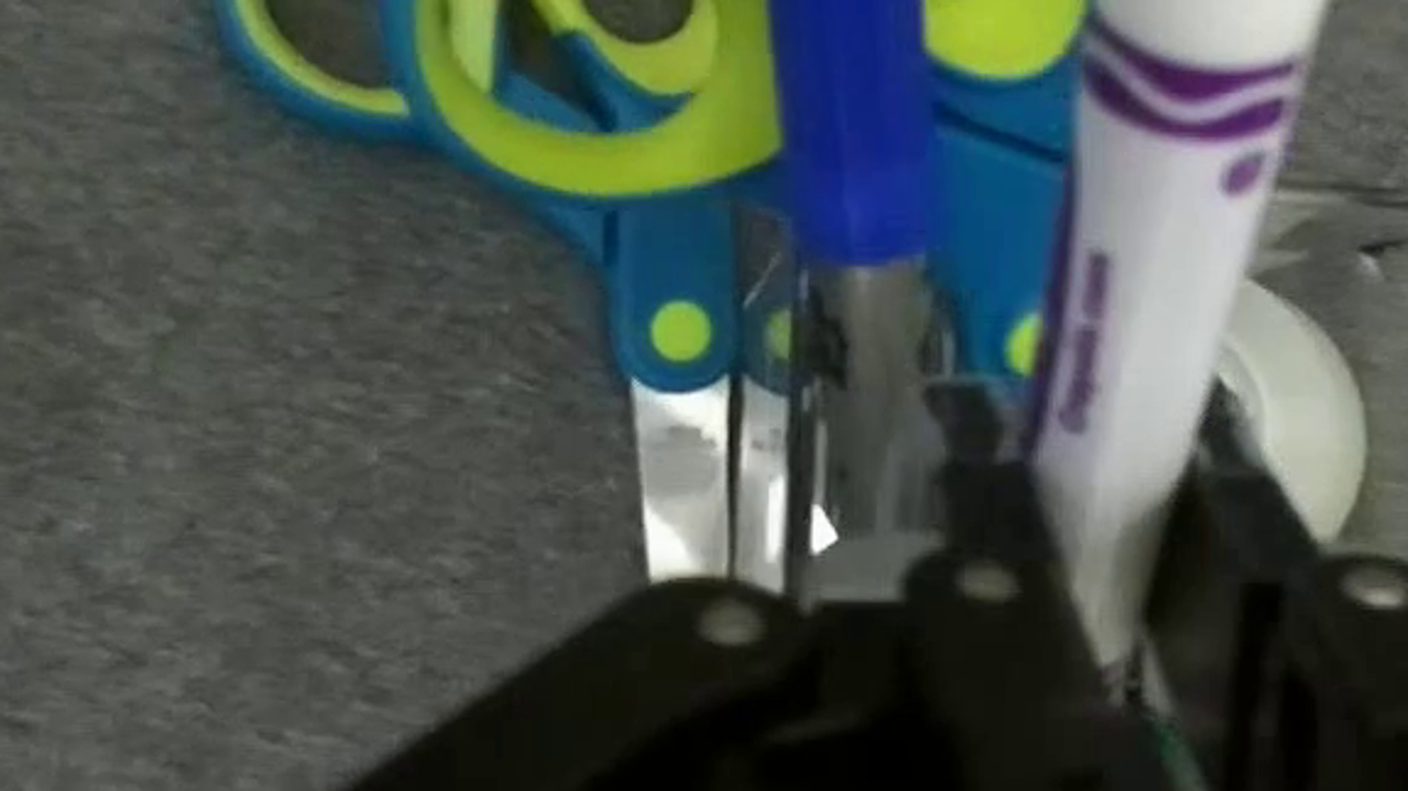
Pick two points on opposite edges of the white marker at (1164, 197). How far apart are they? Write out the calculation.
Real size ≈ 1.4 cm
Edges: (1071, 172), (1260, 223)
Size in the image = √((1260 - 1071)² + (223 - 172)²) = 196 px
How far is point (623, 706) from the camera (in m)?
0.110
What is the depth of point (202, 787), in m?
0.277
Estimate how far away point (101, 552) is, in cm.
27.6
